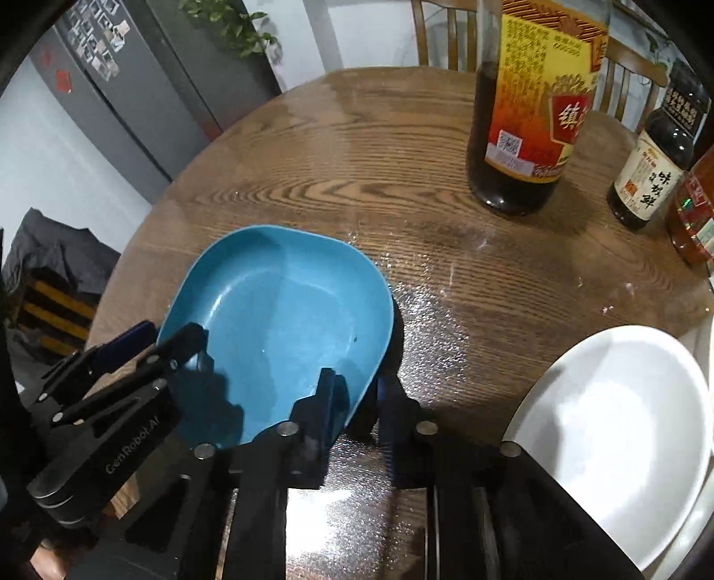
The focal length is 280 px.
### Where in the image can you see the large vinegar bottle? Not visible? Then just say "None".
<530, 103>

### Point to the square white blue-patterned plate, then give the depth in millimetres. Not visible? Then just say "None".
None

